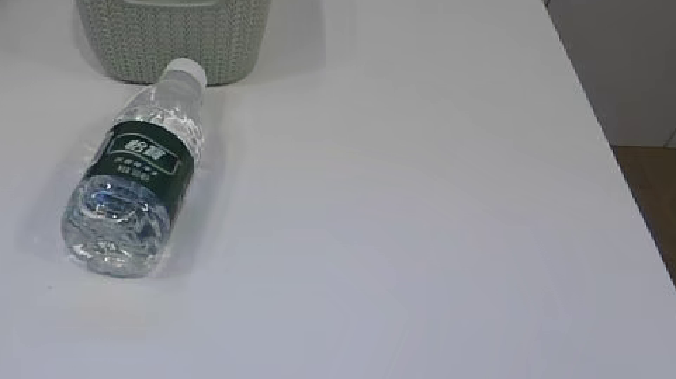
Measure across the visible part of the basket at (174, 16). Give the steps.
Physical size: about 13.9 cm
Edge pixels: (80, 22), (266, 22)
Apparent size = 266 - 80 = 186 px
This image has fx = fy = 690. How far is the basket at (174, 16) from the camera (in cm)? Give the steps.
Distance = focal length * physical size / apparent size = 690 * 13.9 / 186 = 51.6 cm
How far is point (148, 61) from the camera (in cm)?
52.7
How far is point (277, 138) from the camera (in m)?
0.515
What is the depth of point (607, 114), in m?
1.494
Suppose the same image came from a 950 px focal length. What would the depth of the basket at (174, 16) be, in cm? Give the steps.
Distance = focal length * physical size / apparent size = 950 * 13.9 / 186 = 71.0 cm
